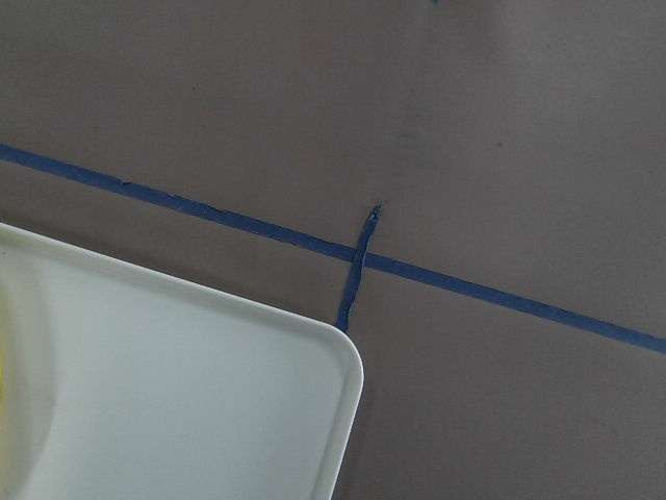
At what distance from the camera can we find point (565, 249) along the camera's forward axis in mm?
351

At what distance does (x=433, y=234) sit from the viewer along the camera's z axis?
1.120 feet

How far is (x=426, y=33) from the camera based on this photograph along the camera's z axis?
1.194 feet

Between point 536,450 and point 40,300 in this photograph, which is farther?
point 536,450

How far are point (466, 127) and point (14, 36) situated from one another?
323mm

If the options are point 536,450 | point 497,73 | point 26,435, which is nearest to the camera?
point 26,435

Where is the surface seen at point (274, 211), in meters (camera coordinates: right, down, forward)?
(-0.041, -0.028, 0.331)

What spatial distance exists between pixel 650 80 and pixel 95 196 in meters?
0.42

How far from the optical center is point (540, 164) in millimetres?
359

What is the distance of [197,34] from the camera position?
13.55 inches

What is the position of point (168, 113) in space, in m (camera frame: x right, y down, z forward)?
(-0.114, -0.096, 0.333)

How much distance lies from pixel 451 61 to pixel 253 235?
19.7cm

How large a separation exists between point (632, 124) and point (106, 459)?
439 mm

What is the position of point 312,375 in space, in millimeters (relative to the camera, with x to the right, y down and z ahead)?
(-14, 80, 314)

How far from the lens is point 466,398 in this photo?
328 mm

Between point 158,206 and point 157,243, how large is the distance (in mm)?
25

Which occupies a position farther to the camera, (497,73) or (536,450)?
(497,73)

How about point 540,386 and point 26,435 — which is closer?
point 26,435

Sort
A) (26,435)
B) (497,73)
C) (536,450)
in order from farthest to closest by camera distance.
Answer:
(497,73)
(536,450)
(26,435)

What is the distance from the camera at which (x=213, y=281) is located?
1.049 ft

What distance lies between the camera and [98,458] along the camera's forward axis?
0.29m

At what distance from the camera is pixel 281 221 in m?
0.33

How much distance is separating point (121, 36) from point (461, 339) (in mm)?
317
